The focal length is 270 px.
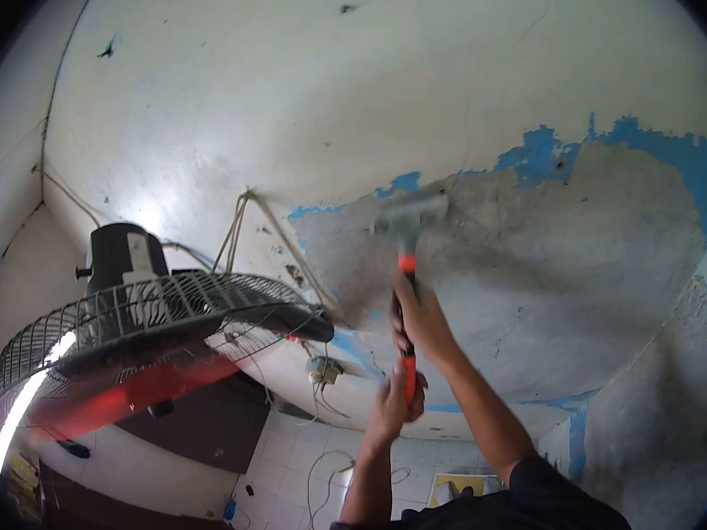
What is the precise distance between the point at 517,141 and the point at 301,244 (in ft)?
1.144

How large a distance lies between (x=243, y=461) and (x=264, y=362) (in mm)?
1739

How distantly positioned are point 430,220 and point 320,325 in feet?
1.157

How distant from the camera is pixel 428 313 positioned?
31.7 cm

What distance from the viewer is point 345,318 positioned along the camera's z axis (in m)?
0.575

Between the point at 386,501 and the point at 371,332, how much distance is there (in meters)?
0.366

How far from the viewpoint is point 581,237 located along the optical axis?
0.925 ft

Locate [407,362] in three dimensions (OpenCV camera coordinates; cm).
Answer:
(7.3, 13.1, 34.6)

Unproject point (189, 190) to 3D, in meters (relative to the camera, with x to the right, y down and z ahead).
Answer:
(-0.293, -0.135, 0.409)

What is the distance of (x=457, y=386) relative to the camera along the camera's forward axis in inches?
12.22

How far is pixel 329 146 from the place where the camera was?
0.988ft

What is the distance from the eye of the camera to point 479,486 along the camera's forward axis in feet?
3.191

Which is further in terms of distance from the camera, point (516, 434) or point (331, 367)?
point (331, 367)

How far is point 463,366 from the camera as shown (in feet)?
0.990

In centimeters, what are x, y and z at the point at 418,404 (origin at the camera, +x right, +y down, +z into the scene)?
(9.3, 20.3, 35.1)

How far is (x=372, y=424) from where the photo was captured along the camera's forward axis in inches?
13.30

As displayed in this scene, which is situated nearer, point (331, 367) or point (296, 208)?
point (296, 208)

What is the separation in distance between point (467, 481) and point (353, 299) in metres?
1.397

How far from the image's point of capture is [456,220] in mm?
332

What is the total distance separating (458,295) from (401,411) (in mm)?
214
